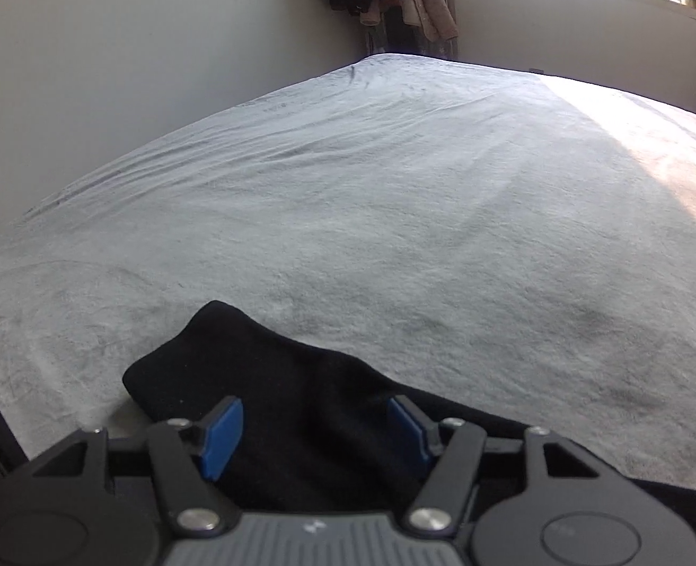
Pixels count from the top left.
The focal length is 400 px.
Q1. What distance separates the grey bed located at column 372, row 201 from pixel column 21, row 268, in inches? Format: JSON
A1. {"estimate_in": 18.3}

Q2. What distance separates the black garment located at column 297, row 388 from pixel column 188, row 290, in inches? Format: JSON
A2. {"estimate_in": 5.8}

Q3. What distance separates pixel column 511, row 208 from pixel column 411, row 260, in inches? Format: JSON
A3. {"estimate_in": 5.1}

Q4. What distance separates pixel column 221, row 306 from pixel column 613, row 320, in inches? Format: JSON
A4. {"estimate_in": 10.6}

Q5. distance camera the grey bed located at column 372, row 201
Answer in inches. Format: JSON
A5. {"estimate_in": 15.0}

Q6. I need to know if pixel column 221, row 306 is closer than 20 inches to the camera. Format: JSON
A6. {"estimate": true}

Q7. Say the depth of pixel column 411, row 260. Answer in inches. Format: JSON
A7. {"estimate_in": 11.6}

